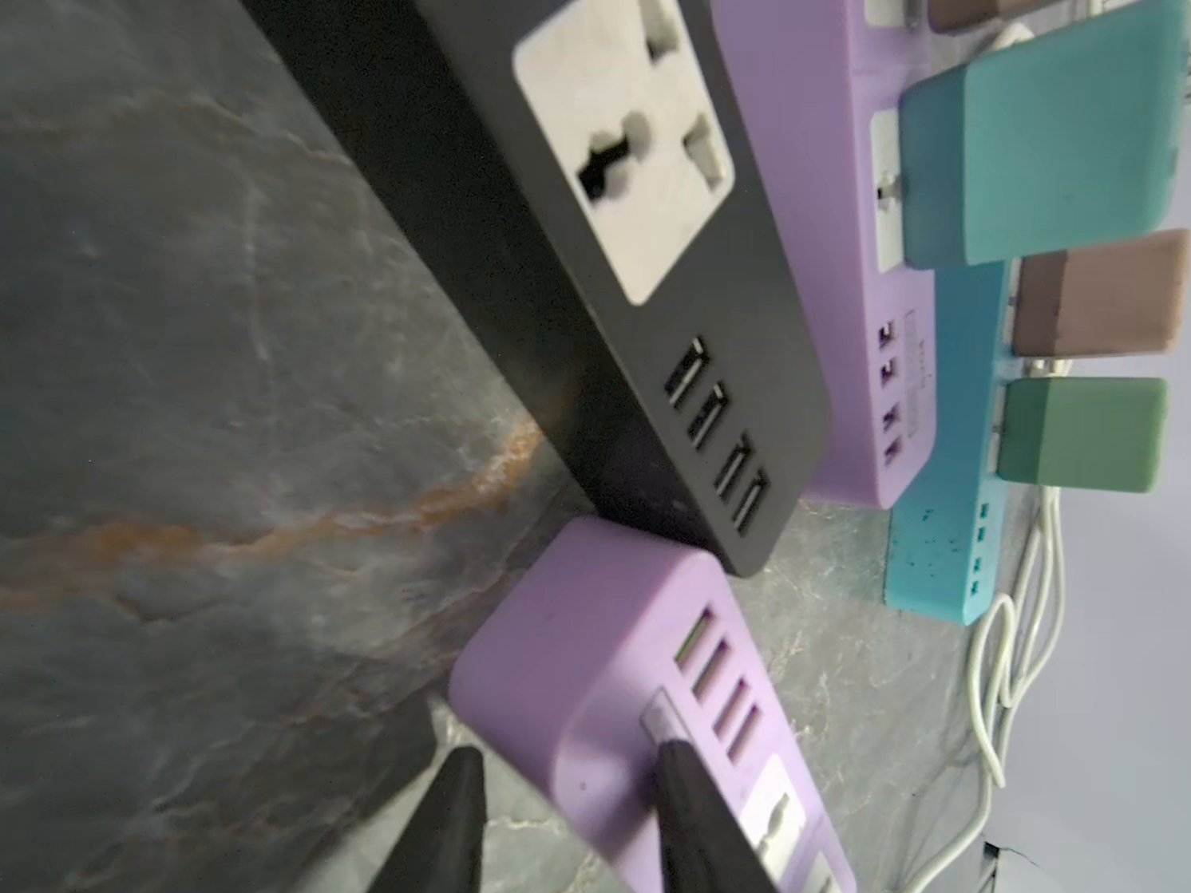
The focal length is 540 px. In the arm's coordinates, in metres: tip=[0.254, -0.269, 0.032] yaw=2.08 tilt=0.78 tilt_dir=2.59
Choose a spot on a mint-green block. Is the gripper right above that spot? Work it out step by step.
Mint-green block: pixel (1083, 430)
Where the gripper would land: (554, 781)
Error right in the picture ≈ 0.236 m
Error up in the picture ≈ 0.050 m
Picture right, in the arm's axes = (cos(yaw), sin(yaw)) = (cos(2.08), sin(2.08)) = (-0.487, 0.873)
Picture up, in the arm's axes = (-sin(yaw), cos(yaw)) = (-0.873, -0.487)
Move = error right × picture right + error up × picture up = 0.236 × (-0.487, 0.873) + 0.050 × (-0.873, -0.487) = (-0.159, 0.182) m
Goal = tip + move = (0.254, -0.269) + (-0.159, 0.182) = (0.095, -0.087) m
Distance to move = √((-0.159)² + 0.182²) = 0.242 m
Lined up (within 0.02 m)? 0.242 ≥ 0.02, so no
